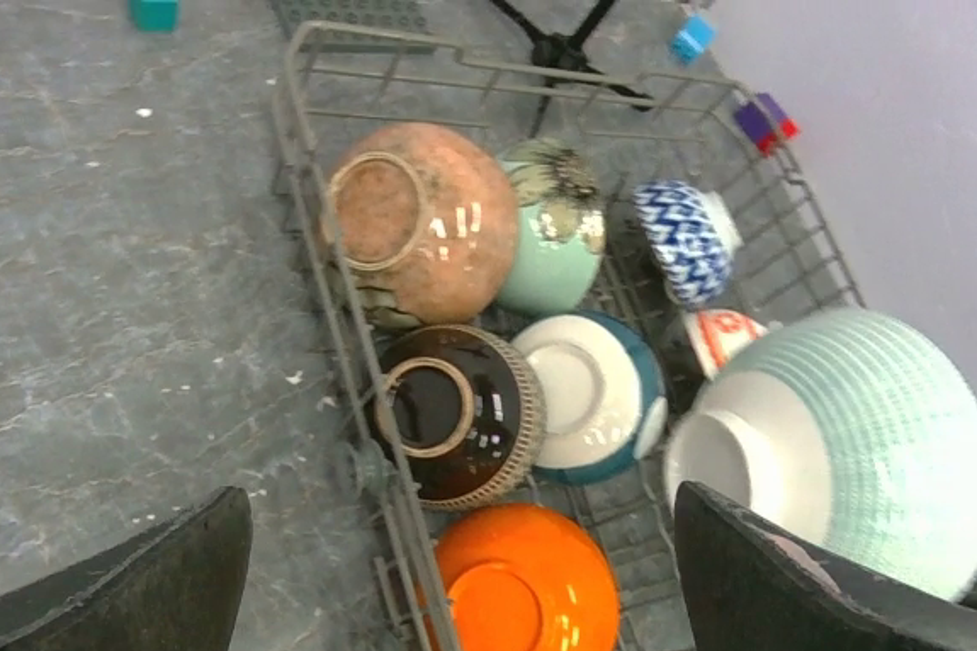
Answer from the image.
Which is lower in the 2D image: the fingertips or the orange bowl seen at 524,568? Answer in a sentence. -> The orange bowl seen at 524,568 is lower in the 2D image.
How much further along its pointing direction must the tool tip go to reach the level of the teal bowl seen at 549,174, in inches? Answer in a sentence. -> The forward offset of the teal bowl seen at 549,174 from the gripper's fingertips along the gripper's axis is 12.4 inches.
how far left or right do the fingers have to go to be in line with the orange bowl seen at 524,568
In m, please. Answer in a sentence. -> The sideways correction needed to align the end effector with the orange bowl seen at 524,568 is 0.030 metres right.
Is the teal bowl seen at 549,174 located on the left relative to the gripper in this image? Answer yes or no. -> no
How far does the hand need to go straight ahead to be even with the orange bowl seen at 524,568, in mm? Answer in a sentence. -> Measured along the approach axis, the fingertips are short of the orange bowl seen at 524,568 by 92 millimetres.
